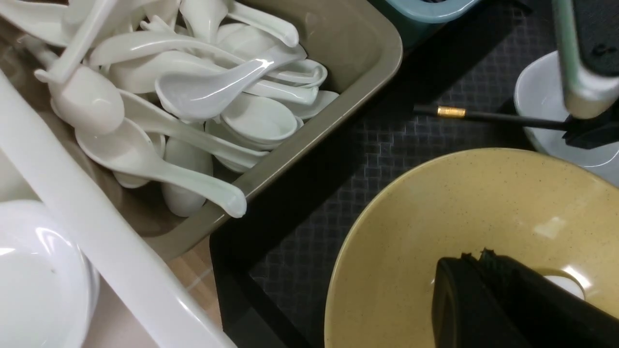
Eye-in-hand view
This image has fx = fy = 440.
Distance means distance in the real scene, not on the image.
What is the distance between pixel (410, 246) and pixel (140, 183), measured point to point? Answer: 19.2 centimetres
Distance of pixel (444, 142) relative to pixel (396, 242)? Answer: 12.5 centimetres
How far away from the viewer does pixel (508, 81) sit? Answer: 39.3 centimetres
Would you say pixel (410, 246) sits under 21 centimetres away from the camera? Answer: No
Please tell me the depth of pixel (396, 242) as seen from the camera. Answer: 28.5 centimetres
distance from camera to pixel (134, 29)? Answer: 34.4 centimetres
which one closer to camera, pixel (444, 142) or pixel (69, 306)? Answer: Pixel (69, 306)
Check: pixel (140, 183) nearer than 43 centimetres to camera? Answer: Yes
